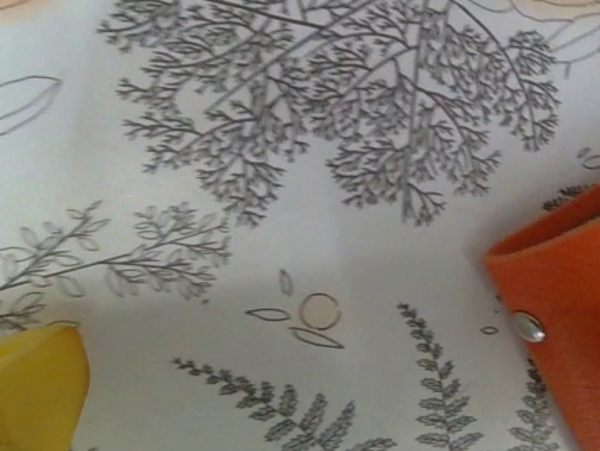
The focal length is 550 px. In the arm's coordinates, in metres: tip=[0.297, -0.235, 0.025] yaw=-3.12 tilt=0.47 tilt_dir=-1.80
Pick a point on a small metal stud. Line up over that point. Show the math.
Small metal stud: pixel (530, 327)
Where the gripper would land: (348, 329)
Gap right in the picture: about 0.033 m
Gap up in the picture: about 0.001 m
Picture right, in the arm's axes = (cos(yaw), sin(yaw)) = (cos(-3.12), sin(-3.12)) = (-1.000, -0.022)
Picture up, in the arm's axes = (-sin(yaw), cos(yaw)) = (0.022, -1.000)
Move = gap right * picture right + gap up * picture up = 0.033 * (-1.000, -0.022) + 0.001 * (0.022, -1.000) = (-0.033, -0.002) m
New position = tip + move = (0.297, -0.235) + (-0.033, -0.002) = (0.264, -0.237) m
Length of the move = sqrt((-0.033)^2 + (-0.002)^2) = 0.033 m
Lined up already (within 0.02 m)? 0.033 >= 0.02, so no
